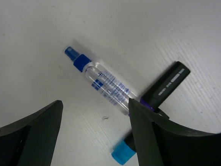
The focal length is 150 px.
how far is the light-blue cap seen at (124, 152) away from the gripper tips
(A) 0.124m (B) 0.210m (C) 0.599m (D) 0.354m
(A) 0.124m
